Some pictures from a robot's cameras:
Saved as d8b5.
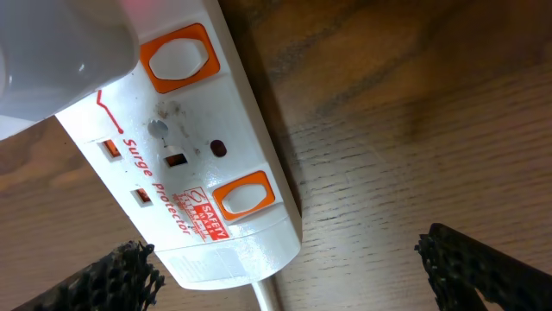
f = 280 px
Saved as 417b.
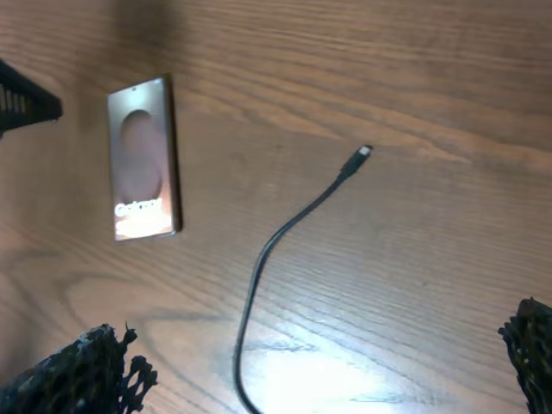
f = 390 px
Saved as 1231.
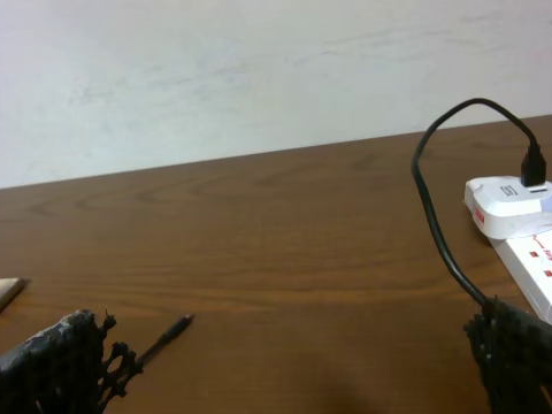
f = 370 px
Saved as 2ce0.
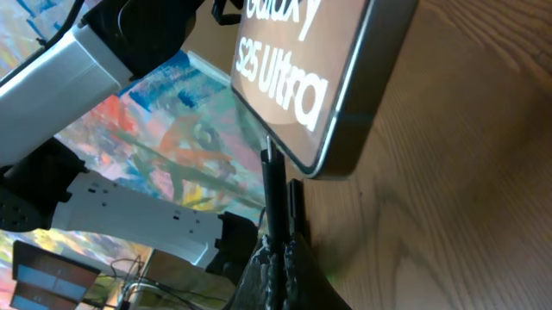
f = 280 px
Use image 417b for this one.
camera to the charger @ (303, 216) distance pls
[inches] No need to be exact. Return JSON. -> {"value_in": 13}
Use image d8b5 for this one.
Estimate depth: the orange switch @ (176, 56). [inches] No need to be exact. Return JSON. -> {"value_in": 3}
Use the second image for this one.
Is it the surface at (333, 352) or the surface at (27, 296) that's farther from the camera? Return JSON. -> {"value": "surface at (27, 296)"}
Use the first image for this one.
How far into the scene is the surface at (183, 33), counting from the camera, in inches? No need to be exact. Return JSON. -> {"value_in": 3}
